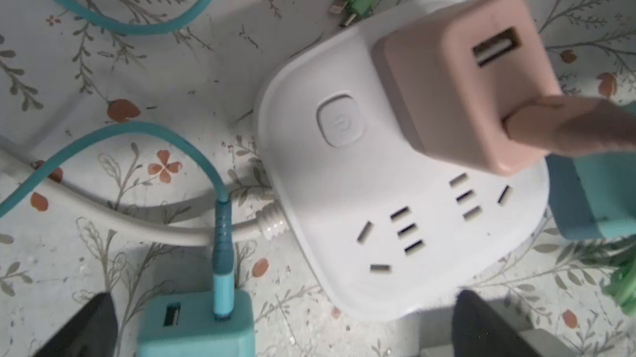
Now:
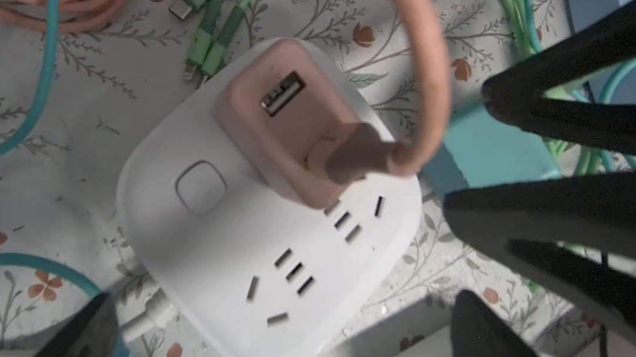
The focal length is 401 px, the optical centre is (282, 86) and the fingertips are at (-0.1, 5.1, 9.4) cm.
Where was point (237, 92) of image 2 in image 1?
[453, 31]
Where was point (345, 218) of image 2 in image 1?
[468, 195]
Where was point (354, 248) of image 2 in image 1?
[469, 227]
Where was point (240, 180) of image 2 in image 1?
[379, 125]
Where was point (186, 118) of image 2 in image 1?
[345, 48]
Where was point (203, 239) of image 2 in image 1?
[331, 170]
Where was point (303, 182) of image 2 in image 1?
[492, 142]
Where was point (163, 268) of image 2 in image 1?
[286, 184]
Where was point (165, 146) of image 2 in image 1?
[317, 70]
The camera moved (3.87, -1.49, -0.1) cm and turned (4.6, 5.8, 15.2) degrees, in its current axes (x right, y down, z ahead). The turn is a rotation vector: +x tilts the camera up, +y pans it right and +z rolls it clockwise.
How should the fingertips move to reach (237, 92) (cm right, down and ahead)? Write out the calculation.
In image 1: (453, 31)
Lens distortion: small
With the camera's turn undone = (453, 31) rotated by (-4.6, -5.8, -15.2) degrees = (391, 29)
Disparity in x = 391 - 237 = 154 px
Pixels from centre = 391 - 282 = 109 px
Depth = (focal length * move right - pixels from centre * move ahead) / disparity = (401 * 3.87 - 109 * (-0.1)) / 154 = (1551.87 - (-10.9)) / 154 = 1562.77 / 154 = 10.1 cm
Right of the camera = (x - centre x) * depth / focal length = (237 - 282) * 10.1 / 401 = -1.1 cm
Down from the camera = (y - centre y) * depth / focal length = (92 - 86) * 10.1 / 401 = 0.2 cm
From the fingertips = (right, down, depth) - fingertips = (-1.1, 0.2, 10.1) - (-0.1, 5.1, 9.4) = (-1.0, -4.9, 0.7) cm
Would the fingertips close on that exact spot? no
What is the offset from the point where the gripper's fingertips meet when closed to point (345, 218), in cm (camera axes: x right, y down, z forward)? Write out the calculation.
In image 1: (468, 195)
Lens distortion: small
With the camera's turn undone = (468, 195) rotated by (-4.6, -5.8, -15.2) degrees = (450, 178)
Disparity in x = 450 - 345 = 105 px
Pixels from centre = 450 - 282 = 168 px
Depth = (focal length * move right - pixels from centre * move ahead) / disparity = (401 * 3.87 - 168 * (-0.1)) / 105 = (1551.87 - (-16.8)) / 105 = 1568.67 / 105 = 14.9 cm
Right of the camera ≈ 2.3 cm
Down from the camera ≈ 4.6 cm
From the fingertips = (right, down, depth) - fingertips = (2.3, 4.6, 14.9) - (-0.1, 5.1, 9.4) = (2.4, -0.5, 5.5) cm
Would the fingertips close on that exact spot? no
